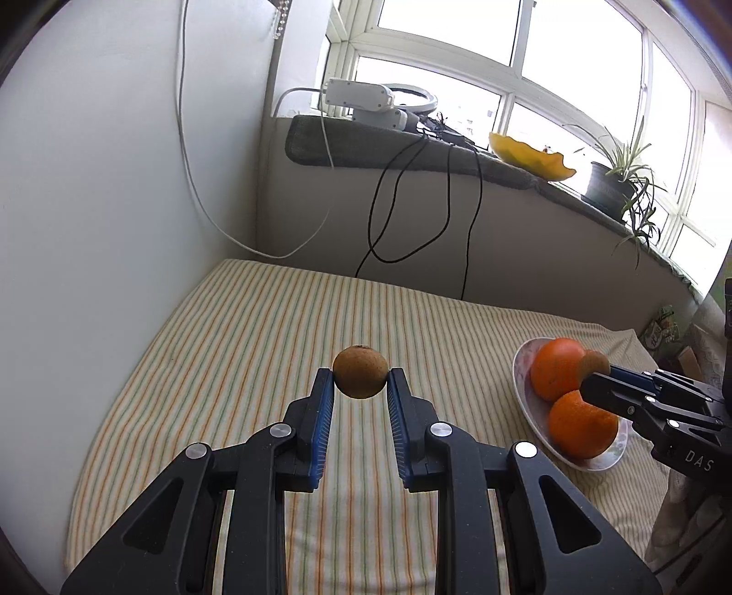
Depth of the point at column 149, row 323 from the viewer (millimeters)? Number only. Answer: 220
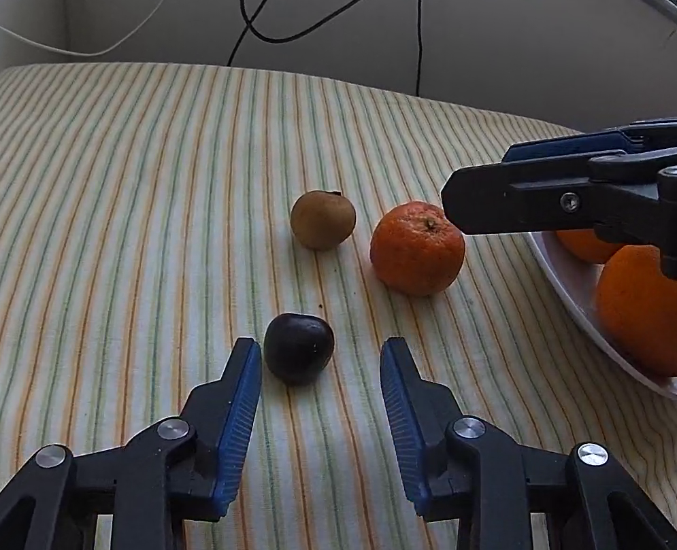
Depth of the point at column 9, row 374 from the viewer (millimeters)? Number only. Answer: 113
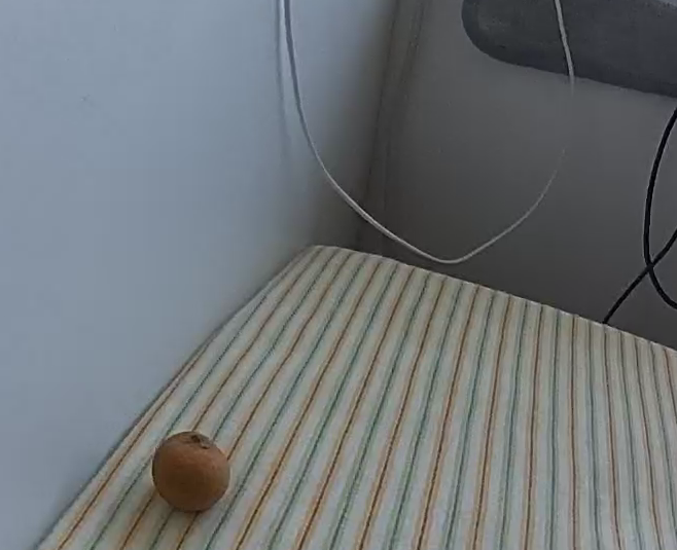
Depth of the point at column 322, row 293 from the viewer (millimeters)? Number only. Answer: 320
